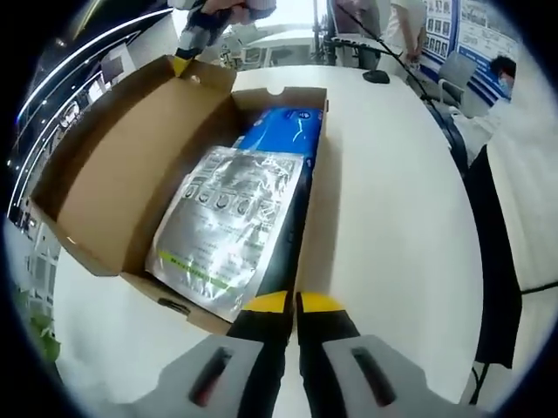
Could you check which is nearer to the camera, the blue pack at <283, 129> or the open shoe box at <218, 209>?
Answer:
The open shoe box
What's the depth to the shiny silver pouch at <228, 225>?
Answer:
6 in
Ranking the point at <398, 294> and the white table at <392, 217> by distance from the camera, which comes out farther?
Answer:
The white table at <392, 217>
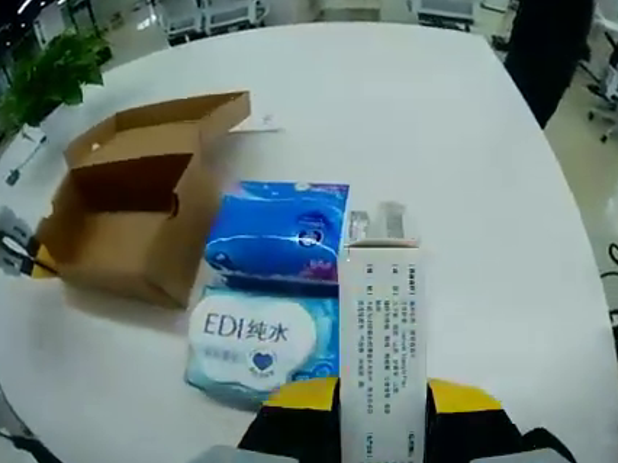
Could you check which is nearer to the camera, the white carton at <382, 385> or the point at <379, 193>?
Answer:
The white carton at <382, 385>
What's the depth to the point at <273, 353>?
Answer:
9 in
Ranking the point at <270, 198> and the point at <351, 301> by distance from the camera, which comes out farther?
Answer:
The point at <270, 198>
